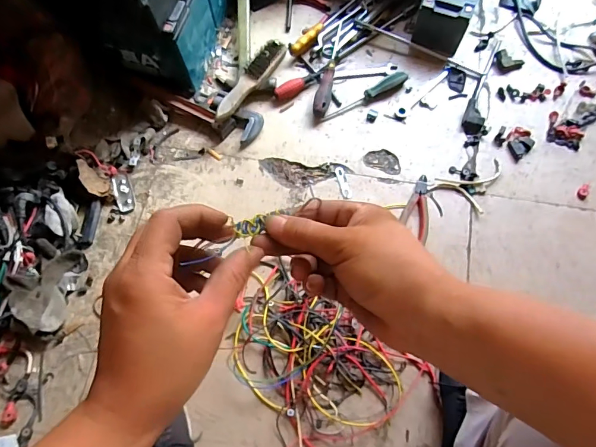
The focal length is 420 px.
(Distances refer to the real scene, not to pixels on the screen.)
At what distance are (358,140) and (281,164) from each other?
15.6 cm

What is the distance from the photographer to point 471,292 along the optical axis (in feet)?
0.756

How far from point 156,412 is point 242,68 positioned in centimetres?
74.5

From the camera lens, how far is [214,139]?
833 millimetres

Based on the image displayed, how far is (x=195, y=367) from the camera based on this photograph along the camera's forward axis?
0.798ft

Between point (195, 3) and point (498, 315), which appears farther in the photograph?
point (195, 3)

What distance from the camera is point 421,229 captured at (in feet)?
2.477

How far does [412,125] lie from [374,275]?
2.147 ft

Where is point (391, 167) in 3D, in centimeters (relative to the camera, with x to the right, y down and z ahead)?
(17.8, -10.6, 80.2)

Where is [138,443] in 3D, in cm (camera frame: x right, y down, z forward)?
(-8.6, 11.8, 22.9)

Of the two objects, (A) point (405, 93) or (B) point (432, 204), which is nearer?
(B) point (432, 204)

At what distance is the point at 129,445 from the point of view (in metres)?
0.226

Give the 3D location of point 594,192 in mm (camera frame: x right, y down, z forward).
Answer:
(538, -56, 769)

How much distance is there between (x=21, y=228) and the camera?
0.718 m

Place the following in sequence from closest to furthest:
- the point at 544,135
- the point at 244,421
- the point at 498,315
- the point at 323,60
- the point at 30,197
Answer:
the point at 498,315, the point at 244,421, the point at 30,197, the point at 544,135, the point at 323,60

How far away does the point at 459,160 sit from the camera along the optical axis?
0.801 metres

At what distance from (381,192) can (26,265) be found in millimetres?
624

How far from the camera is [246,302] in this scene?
709mm

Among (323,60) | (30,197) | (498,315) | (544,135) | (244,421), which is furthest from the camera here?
(323,60)

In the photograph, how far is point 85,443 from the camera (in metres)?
0.221

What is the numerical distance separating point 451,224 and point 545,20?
0.517 meters

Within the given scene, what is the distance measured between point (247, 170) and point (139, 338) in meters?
0.608

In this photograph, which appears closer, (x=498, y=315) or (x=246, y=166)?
(x=498, y=315)
